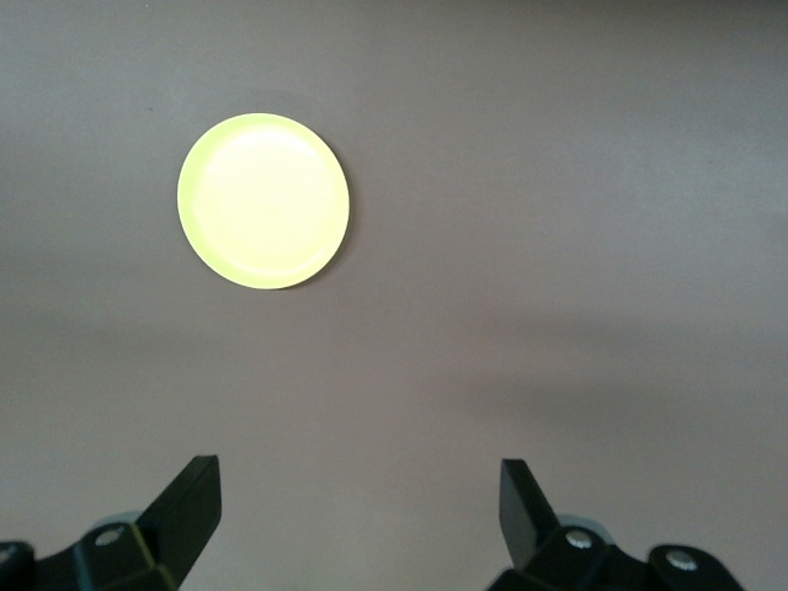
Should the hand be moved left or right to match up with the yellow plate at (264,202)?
left

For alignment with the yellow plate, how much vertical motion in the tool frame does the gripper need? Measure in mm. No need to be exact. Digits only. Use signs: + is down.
-121

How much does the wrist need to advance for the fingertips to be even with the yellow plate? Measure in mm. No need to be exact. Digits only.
376

